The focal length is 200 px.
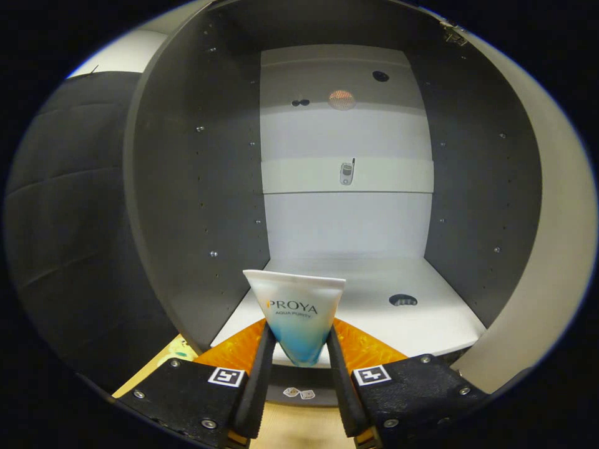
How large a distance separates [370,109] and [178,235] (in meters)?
0.419

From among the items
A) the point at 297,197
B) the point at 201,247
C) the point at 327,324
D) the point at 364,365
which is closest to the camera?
the point at 364,365

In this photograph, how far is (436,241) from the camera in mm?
338

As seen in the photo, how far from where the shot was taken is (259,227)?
1.279 feet

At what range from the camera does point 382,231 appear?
15.43 inches

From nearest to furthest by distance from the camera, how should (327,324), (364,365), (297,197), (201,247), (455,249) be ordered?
(364,365) → (327,324) → (201,247) → (455,249) → (297,197)

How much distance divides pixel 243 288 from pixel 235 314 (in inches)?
2.22

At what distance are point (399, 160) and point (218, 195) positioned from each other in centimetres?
33.4

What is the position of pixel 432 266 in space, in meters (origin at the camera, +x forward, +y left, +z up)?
(0.345, -0.270, -0.095)

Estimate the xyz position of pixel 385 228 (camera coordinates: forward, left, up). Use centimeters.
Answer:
(38.9, -17.4, -0.8)

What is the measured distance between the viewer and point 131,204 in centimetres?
11.6

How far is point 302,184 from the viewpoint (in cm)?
39.6

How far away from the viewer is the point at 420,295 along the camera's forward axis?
0.858ft

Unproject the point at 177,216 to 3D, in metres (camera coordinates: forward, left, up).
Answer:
(0.170, 0.116, 0.010)

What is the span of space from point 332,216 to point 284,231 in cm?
10.7

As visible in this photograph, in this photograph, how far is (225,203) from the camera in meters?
0.263

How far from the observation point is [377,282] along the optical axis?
0.317 metres

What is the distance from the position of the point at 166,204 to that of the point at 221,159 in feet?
0.396

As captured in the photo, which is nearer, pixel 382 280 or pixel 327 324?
pixel 327 324

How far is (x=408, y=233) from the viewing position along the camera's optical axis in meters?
0.382

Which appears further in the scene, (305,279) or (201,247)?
(201,247)

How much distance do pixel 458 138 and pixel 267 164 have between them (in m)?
0.363

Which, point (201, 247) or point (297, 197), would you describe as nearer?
point (201, 247)
